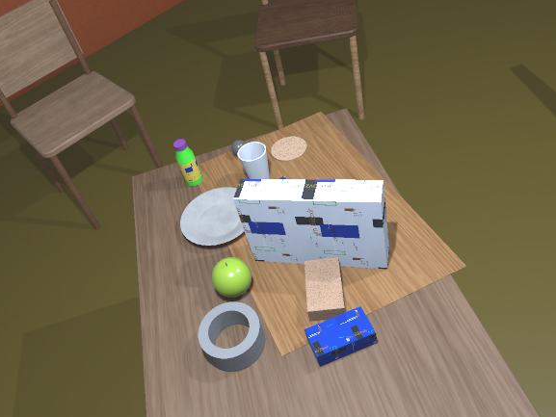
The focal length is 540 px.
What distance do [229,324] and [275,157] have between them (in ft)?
1.53

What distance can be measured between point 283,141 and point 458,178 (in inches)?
40.74

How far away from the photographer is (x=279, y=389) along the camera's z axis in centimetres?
92.8

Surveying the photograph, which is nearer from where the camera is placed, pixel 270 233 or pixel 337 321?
pixel 337 321

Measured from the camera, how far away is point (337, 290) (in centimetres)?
99.9

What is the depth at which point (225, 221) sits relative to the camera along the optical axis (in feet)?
3.98

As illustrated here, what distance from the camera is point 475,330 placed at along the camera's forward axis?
36.85 inches

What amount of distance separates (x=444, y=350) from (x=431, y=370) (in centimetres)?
4.3

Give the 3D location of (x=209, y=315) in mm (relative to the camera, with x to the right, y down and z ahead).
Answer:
(-126, 196, 997)

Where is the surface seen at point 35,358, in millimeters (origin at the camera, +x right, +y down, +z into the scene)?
(-881, 546, 1937)

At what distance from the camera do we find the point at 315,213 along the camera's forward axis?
973 millimetres

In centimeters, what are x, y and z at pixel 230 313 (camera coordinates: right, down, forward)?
(-8.8, 19.3, 100.2)

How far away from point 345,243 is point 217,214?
13.58 inches

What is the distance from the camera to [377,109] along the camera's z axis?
2533 mm

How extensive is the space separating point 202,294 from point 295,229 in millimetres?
239

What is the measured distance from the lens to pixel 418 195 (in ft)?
6.96

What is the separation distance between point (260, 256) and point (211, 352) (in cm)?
23.8

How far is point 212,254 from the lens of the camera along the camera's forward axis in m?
1.16

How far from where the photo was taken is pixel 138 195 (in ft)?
4.39
